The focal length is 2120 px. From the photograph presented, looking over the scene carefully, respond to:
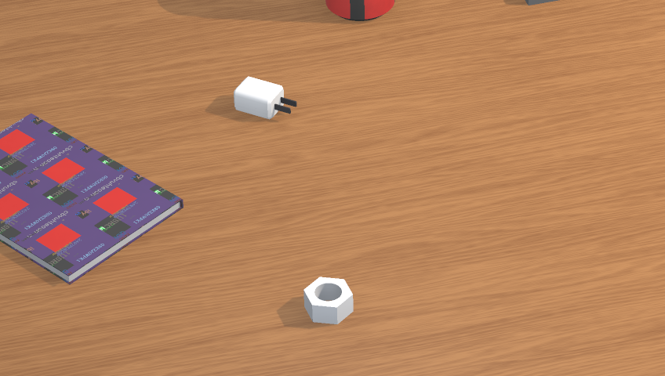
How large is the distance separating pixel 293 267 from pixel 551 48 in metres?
0.433

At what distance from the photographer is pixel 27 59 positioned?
221.1 cm

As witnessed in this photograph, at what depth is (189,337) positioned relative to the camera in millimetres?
1867

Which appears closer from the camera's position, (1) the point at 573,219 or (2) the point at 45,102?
(1) the point at 573,219

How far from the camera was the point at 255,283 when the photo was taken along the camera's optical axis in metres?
1.922

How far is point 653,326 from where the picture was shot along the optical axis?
1864 millimetres

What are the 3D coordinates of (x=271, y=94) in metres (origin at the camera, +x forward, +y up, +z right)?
(2.107, 0.093, -0.060)

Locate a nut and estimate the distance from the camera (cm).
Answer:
(325, 307), 186.5 cm

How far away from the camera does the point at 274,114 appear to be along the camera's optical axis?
6.952ft

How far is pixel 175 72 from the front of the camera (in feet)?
7.173

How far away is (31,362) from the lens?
1.847m

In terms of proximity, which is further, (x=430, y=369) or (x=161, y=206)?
(x=161, y=206)

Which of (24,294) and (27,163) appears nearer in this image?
(24,294)

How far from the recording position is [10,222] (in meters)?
1.983

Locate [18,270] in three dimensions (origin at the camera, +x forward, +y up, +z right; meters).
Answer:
(1.944, -0.076, -0.288)

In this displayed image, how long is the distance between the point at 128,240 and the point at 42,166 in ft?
0.455

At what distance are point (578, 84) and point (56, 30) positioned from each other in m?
0.555

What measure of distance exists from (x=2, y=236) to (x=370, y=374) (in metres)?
0.389
